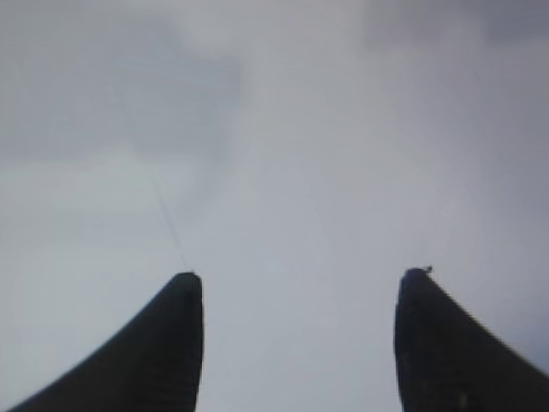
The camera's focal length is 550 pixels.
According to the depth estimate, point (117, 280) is 26.0 cm from the camera.
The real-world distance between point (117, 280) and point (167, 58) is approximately 10.4 cm.
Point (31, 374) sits 26.9 cm from the camera.
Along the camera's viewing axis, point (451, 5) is 23.4 cm out.
